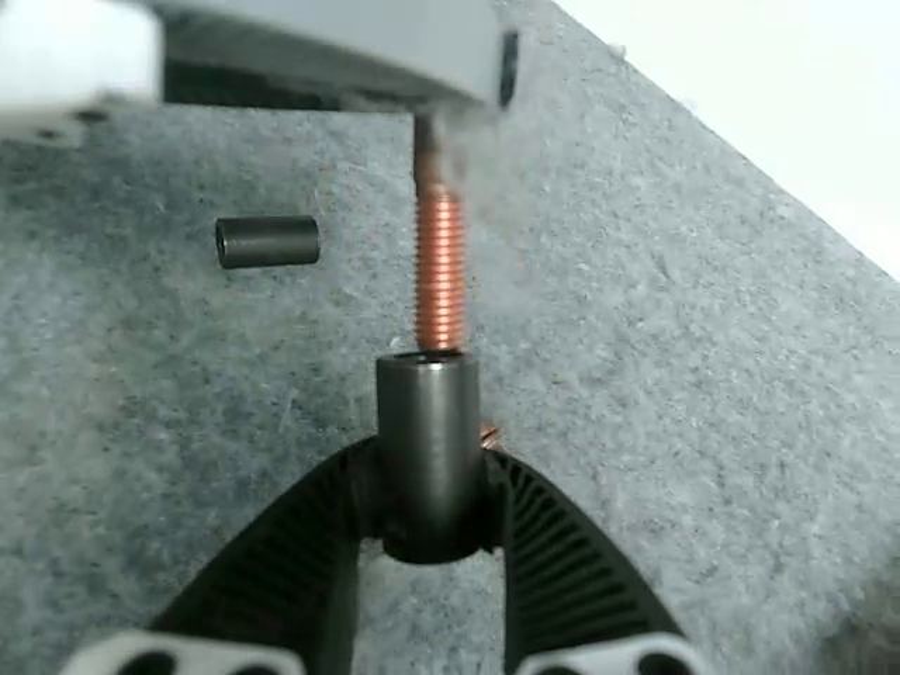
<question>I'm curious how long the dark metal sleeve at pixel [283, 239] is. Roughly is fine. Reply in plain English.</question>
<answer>A ruler laid along the dark metal sleeve at pixel [283, 239] would read about 3 cm.</answer>
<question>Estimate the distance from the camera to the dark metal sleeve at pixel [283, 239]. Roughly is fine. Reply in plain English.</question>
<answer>The dark metal sleeve at pixel [283, 239] lies at roughly 22 cm from the camera.</answer>
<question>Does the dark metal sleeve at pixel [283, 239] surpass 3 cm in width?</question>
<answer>no</answer>
